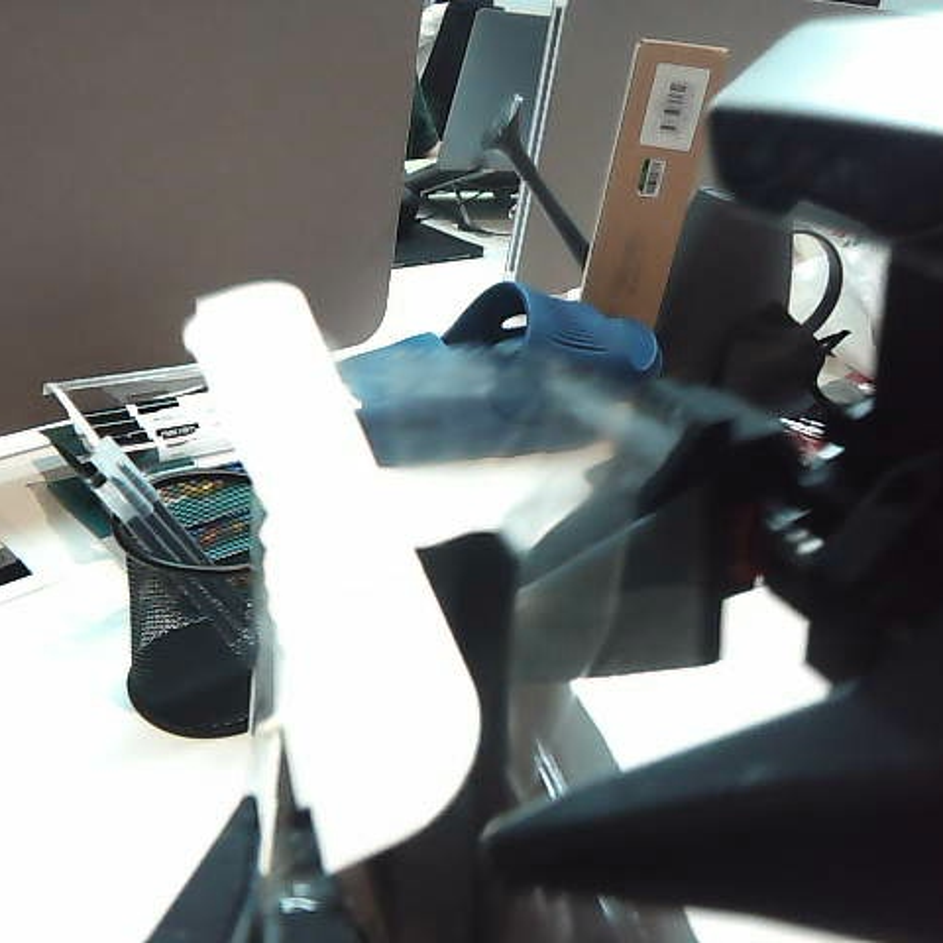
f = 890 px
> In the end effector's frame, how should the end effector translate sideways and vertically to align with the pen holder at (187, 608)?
left 7.8 centimetres / down 19.3 centimetres
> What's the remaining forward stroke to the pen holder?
~28.9 centimetres
